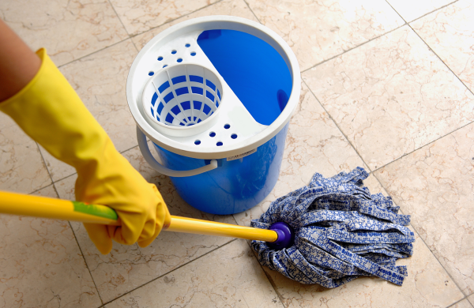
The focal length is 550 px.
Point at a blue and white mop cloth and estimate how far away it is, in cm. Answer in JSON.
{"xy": [338, 232], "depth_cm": 97.9}
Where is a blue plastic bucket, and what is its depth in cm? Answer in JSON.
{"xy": [231, 116], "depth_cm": 90.8}
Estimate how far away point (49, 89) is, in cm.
65.6
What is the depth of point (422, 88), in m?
1.229
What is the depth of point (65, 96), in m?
0.668
